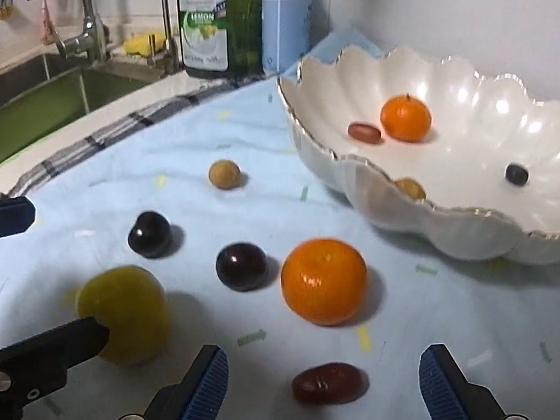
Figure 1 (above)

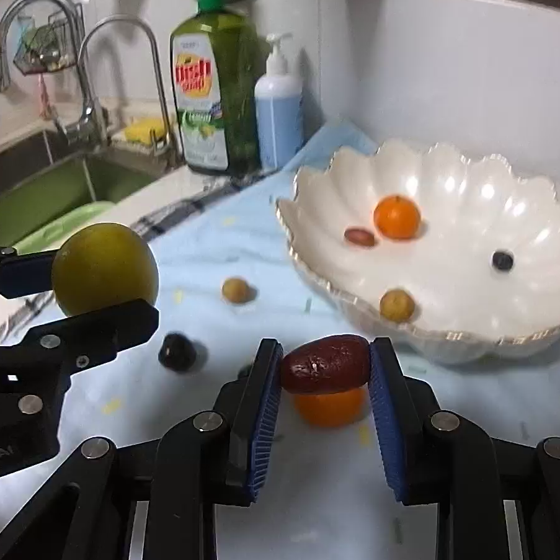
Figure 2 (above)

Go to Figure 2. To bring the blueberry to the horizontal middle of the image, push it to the left.
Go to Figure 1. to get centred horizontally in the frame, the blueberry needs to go right.
